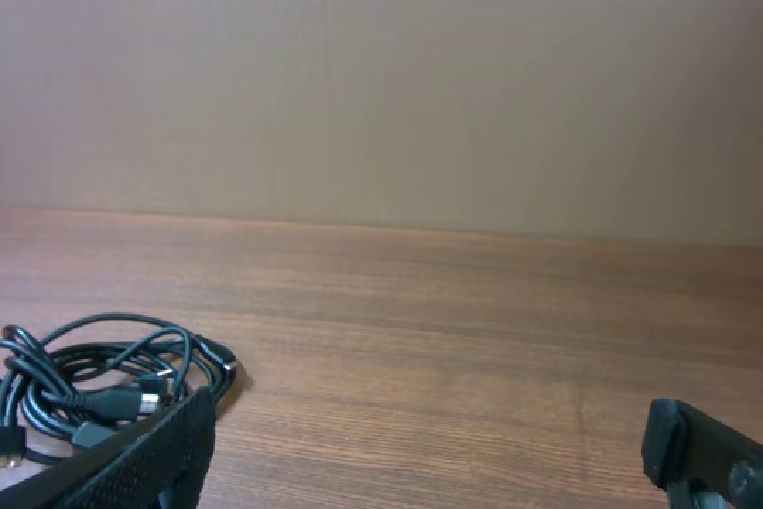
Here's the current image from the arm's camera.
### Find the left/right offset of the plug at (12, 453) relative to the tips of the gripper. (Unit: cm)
Left 24.4 centimeters.

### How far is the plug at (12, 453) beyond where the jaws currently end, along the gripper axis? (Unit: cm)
Around 11.6 centimeters.

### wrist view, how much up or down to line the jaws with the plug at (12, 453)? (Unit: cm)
Down 14.2 centimeters.

